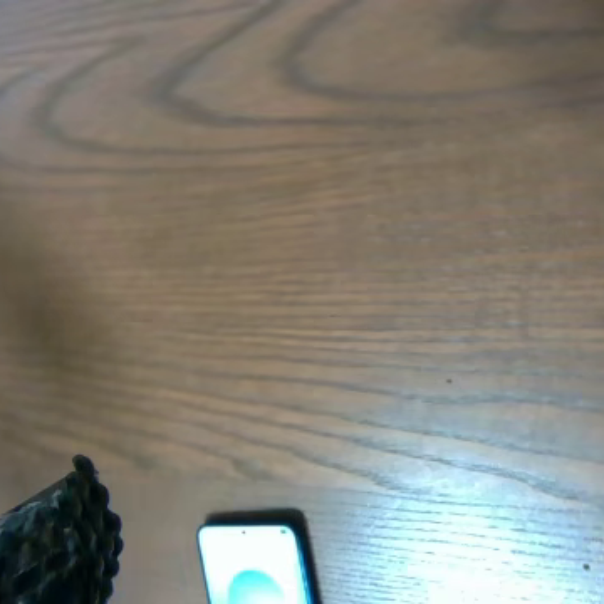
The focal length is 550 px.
Q: the phone at column 254, row 542 less than 0.2 m from the end effector fingertips
Reply YES or NO.
A: NO.
